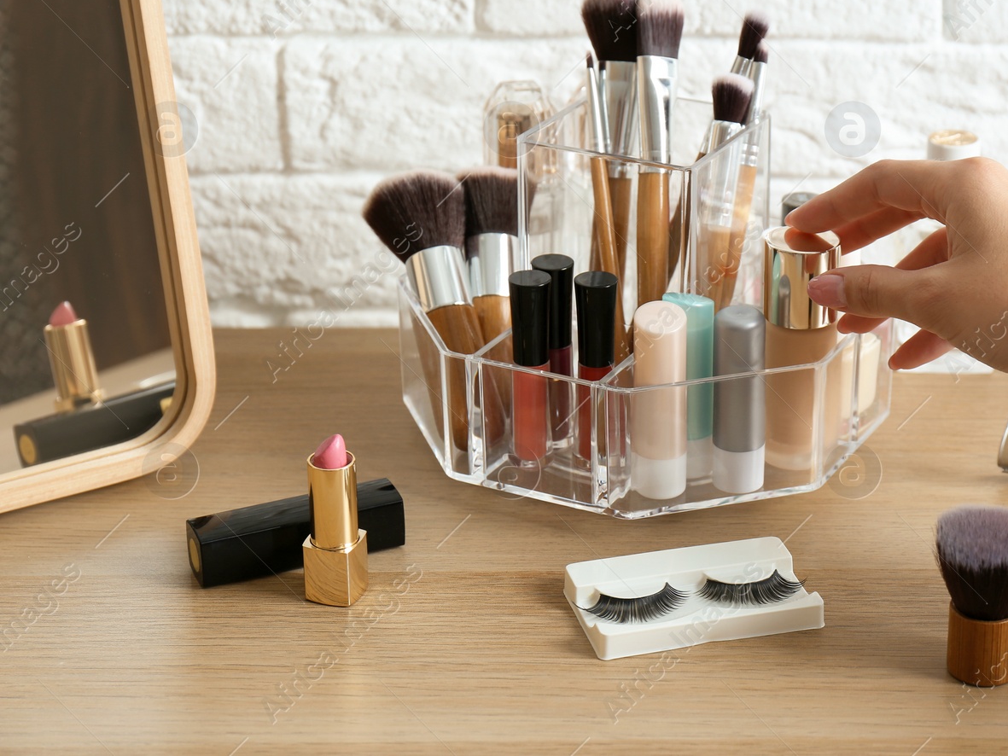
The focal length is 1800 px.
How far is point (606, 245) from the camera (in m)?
0.864
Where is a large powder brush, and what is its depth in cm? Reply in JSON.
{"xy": [987, 587], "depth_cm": 72.4}
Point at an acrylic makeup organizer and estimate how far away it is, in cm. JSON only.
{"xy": [616, 394], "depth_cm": 80.9}
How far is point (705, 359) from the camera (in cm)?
83.9
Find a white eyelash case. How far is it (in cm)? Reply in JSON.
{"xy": [690, 598], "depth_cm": 77.1}
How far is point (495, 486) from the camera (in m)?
0.851
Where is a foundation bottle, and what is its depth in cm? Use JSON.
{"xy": [799, 346], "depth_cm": 82.7}
